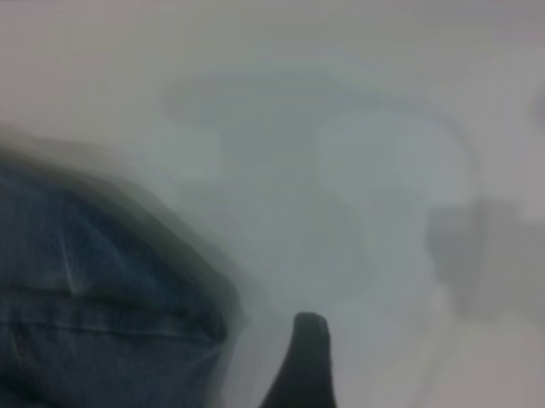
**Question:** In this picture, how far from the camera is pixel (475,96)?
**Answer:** Its depth is about 25.5 centimeters.

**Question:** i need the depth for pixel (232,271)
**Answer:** 30.2 centimeters.

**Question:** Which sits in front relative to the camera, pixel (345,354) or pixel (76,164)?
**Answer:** Pixel (345,354) is the nearer one.

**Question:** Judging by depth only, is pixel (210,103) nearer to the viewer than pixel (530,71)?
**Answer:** No

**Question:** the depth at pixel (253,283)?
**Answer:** Estimated at 29.4 centimeters.

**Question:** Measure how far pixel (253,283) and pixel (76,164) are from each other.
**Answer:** ~14.6 centimeters

